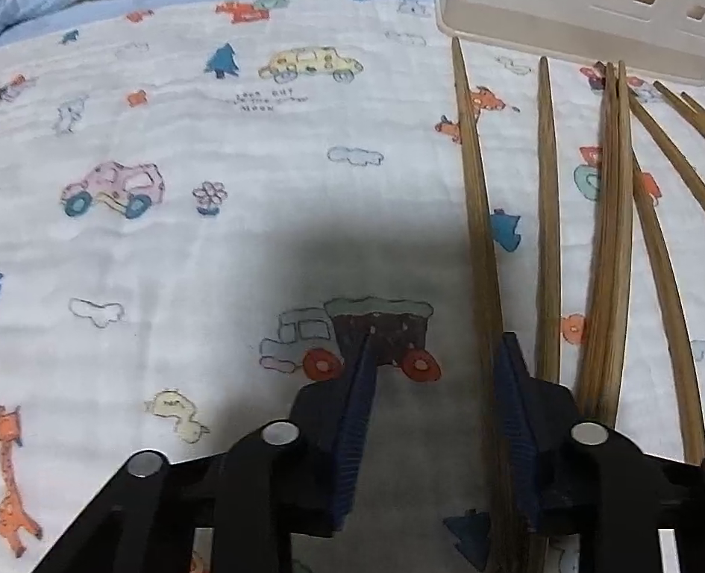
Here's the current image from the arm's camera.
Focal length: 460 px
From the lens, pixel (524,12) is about 20.2cm away.
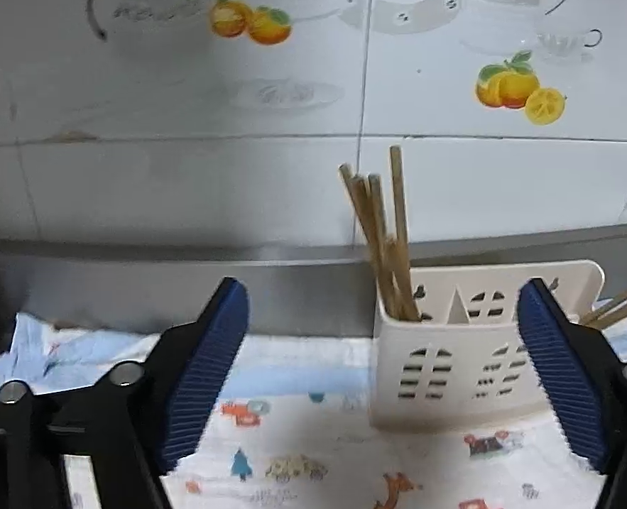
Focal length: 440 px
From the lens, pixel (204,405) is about 9.8cm away.
